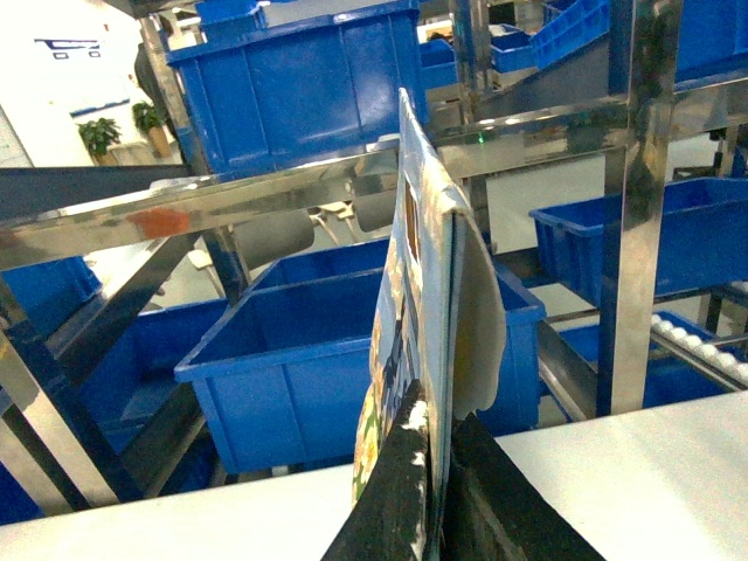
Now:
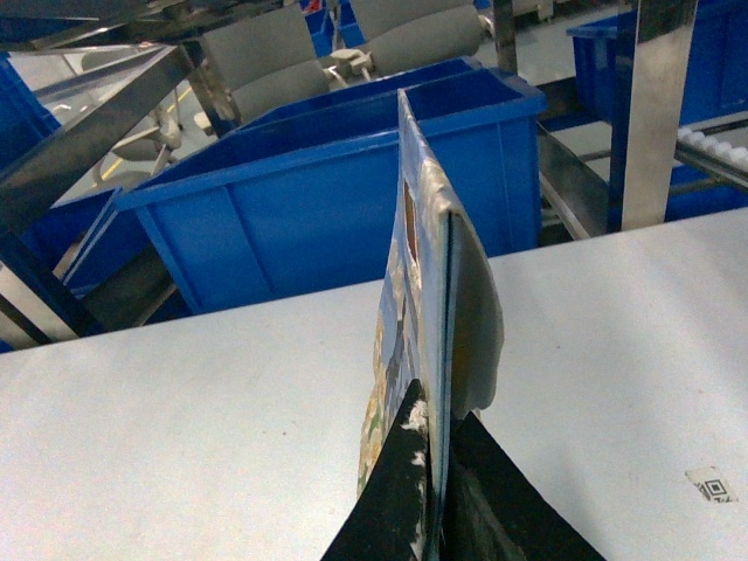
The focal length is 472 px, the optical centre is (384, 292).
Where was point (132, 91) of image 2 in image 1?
[162, 251]
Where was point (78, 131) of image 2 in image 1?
[121, 292]
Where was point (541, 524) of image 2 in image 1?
on the gripper
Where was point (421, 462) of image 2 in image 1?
on the gripper
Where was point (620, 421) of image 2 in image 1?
out of view
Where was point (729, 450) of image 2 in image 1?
out of view
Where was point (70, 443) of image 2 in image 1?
out of view
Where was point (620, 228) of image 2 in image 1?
[610, 411]
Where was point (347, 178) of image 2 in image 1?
hidden
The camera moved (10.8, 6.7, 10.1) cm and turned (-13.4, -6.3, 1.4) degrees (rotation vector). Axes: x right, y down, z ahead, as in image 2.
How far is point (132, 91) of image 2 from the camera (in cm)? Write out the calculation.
Match in image 1: (162, 251)
Lens distortion: small
Without the rotation = (162, 251) rotated by (13.4, 6.3, -1.4) degrees = (212, 145)
Shift in x = 212 - 132 = 80 px
Pixels from centre = 212 - 384 = -172 px
Depth = (focal length · move right - pixels from centre · move ahead) / shift = (472 · 10.8 - (-172) · 10.1) / 80 = (5097.6 - (-1737.2)) / 80 = 6834.8 / 80 = 85.4 cm
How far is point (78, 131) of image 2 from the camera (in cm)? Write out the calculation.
Match in image 1: (121, 292)
Lens distortion: small
Without the rotation = (121, 292) rotated by (13.4, 6.3, -1.4) degrees = (179, 188)
Shift in x = 179 - 78 = 101 px
Pixels from centre = 179 - 384 = -205 px
Depth = (focal length · move right - pixels from centre · move ahead) / shift = (472 · 10.8 - (-205) · 10.1) / 101 = (5097.6 - (-2070.5)) / 101 = 7168.1 / 101 = 71.0 cm
